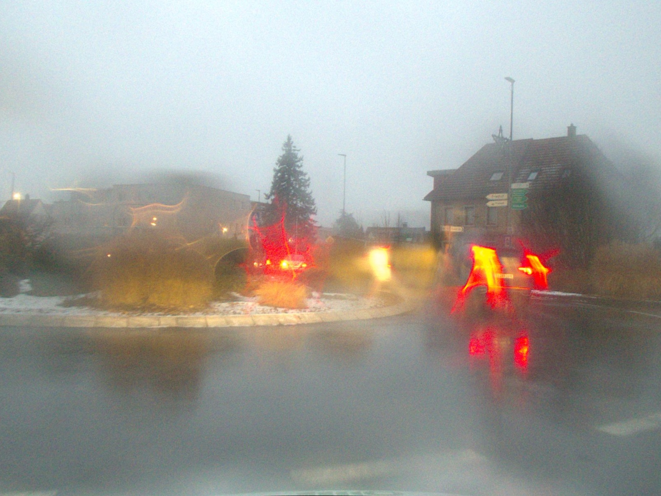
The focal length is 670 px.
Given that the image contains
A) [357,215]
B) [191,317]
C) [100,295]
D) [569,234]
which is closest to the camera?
[191,317]

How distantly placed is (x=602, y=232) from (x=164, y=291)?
2698 cm

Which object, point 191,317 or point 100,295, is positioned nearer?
point 191,317

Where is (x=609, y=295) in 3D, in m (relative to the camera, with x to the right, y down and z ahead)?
(10.47, 1.71, 25.29)

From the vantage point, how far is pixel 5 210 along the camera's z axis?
16329mm

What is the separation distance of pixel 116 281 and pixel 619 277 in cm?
1982

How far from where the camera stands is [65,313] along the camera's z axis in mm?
10889

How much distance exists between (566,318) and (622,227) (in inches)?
271

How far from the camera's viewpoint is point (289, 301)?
13230 mm

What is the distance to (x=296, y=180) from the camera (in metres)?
77.8

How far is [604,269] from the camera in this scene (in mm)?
25524

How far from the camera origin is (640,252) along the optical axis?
25.0m

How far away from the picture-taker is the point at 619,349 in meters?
25.4

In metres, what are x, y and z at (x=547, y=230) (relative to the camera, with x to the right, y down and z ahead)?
(10.41, -0.81, 32.21)

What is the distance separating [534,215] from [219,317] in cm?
2581

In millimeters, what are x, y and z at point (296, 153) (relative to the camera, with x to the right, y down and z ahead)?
(-3961, -10582, 78594)

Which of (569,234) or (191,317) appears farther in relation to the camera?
(569,234)

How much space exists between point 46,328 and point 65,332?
31 centimetres

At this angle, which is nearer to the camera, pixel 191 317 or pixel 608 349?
pixel 191 317

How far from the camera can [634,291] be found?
25.2 metres

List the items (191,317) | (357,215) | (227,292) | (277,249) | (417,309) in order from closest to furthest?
(191,317) < (227,292) < (417,309) < (277,249) < (357,215)

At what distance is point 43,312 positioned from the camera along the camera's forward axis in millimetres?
11013

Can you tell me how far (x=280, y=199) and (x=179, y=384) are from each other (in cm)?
6527
